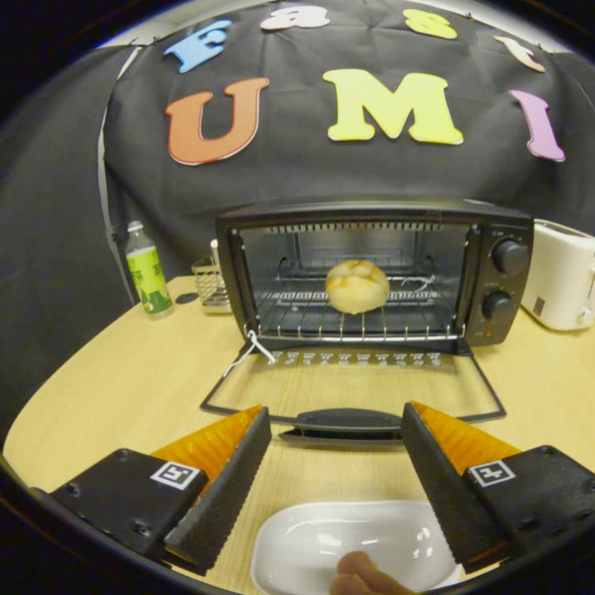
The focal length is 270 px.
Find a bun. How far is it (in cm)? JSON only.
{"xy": [357, 286], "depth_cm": 26.4}
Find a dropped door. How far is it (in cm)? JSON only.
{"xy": [352, 395], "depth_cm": 25.8}
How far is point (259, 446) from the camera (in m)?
0.117
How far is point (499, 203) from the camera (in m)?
0.553
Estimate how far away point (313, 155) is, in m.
0.542
